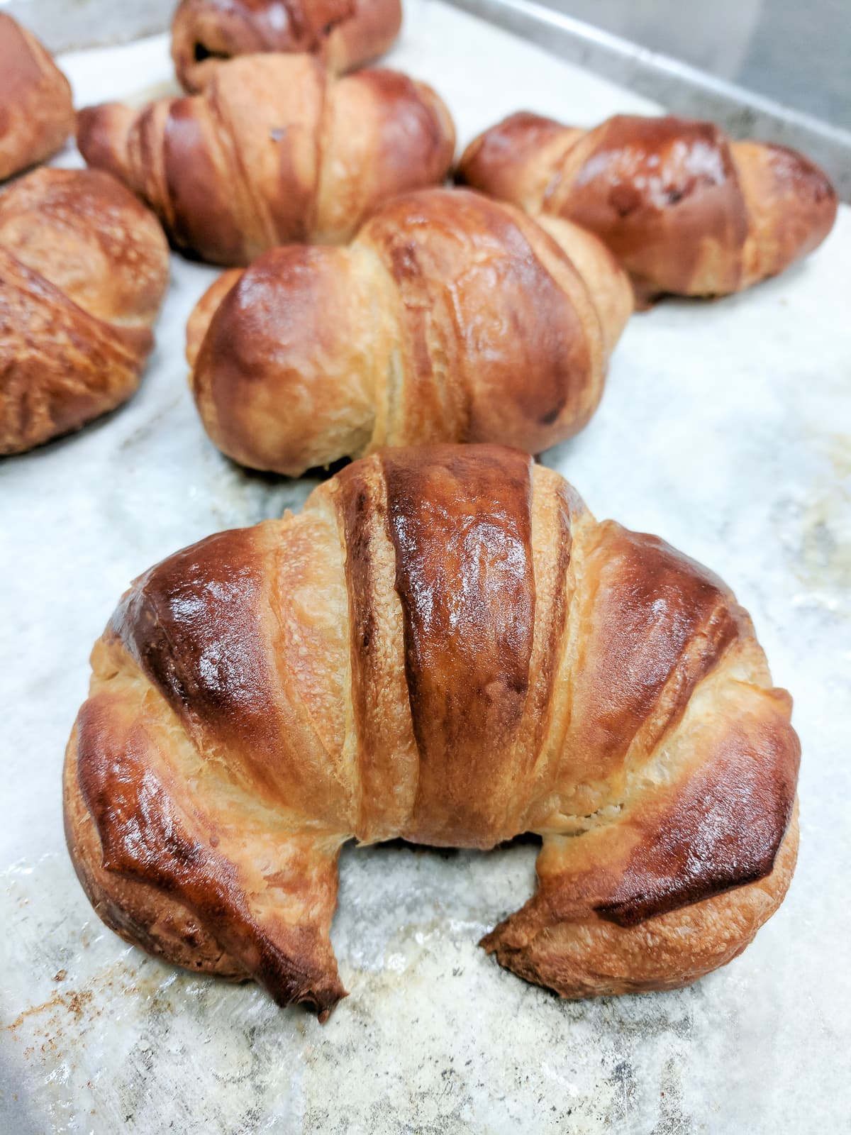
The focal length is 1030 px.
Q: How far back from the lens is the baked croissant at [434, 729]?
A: Somewhere near 18.7 centimetres.
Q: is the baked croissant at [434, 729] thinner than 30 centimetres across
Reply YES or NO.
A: YES
